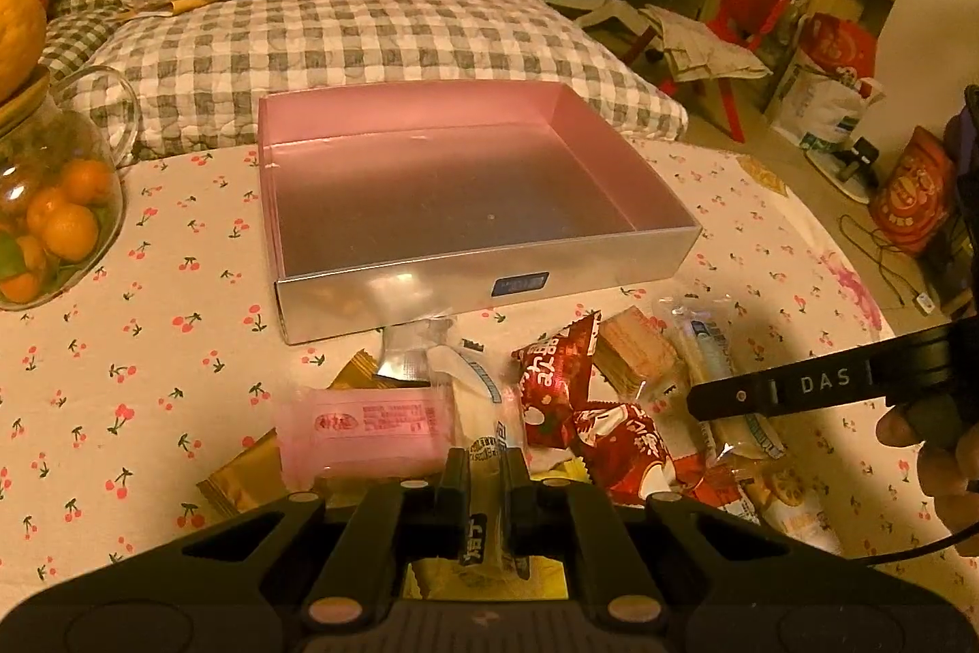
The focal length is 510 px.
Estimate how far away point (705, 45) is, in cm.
105.1
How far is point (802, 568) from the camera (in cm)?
6.1
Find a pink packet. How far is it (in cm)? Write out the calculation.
Location: (398, 432)
Edges: (278, 442), (452, 422)
Size in pixels = √((452 − 278)² + (442 − 422)²) = 175 px
Real size ≈ 7.0 cm
Distance from the camera = focal length × real size ÷ size in pixels = 510 × 7.0 ÷ 175 = 20.4 cm
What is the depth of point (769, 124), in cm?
145.9
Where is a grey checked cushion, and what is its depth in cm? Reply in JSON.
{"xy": [198, 69], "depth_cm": 30.5}
